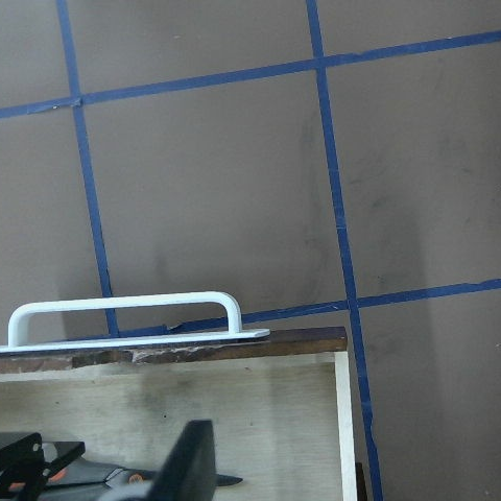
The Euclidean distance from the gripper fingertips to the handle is 30 cm.
